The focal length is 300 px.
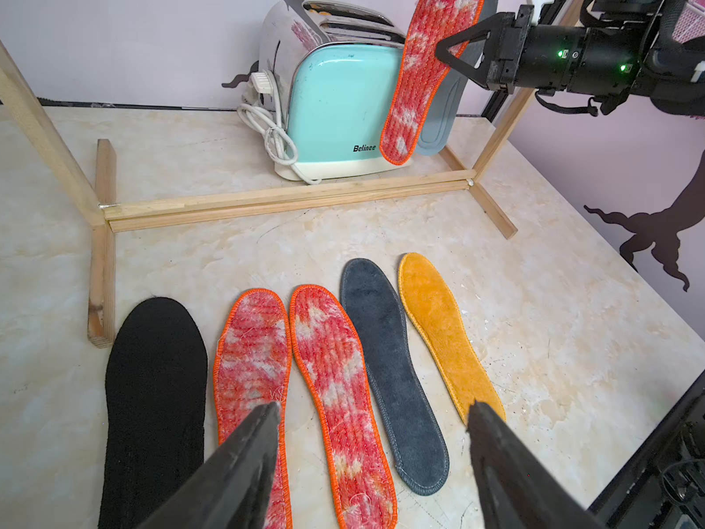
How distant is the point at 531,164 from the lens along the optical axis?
0.744m

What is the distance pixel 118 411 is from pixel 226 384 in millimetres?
83

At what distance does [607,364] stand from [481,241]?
25.5 centimetres

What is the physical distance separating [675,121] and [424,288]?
63.9 centimetres

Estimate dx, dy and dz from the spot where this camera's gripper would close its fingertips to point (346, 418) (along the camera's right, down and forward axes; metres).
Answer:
(-0.010, 0.097, 0.207)

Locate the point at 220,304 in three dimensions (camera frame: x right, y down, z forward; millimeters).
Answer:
(-148, 42, 343)

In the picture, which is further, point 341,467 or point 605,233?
point 605,233

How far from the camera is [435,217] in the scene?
1.713 feet

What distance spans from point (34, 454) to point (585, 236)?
2.841 ft

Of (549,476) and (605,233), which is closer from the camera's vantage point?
(549,476)

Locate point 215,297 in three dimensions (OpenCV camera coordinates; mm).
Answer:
(-155, 35, 347)

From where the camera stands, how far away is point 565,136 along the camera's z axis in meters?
0.730

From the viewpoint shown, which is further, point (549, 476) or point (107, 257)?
point (107, 257)

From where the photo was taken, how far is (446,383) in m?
0.353

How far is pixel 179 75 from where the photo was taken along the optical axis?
1.666 feet

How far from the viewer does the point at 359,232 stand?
1.498 ft

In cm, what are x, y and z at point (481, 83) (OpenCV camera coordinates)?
(15.2, -19.9, 33.2)

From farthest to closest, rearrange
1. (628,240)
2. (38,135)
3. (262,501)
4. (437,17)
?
(628,240) > (437,17) > (38,135) > (262,501)

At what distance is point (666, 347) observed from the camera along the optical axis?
1.604ft

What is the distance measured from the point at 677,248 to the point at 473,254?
1.643 ft

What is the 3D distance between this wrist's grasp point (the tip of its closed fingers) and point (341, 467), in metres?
0.225

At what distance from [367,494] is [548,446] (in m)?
0.230

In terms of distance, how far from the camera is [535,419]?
0.360 m

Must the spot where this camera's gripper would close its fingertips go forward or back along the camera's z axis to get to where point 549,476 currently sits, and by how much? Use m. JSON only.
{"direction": "back", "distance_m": 0.033}

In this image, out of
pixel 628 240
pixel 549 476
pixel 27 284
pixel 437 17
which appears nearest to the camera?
pixel 549 476

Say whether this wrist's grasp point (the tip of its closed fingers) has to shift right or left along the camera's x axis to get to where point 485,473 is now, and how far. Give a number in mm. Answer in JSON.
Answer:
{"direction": "right", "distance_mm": 32}

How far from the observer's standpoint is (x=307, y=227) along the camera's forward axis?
43.7cm
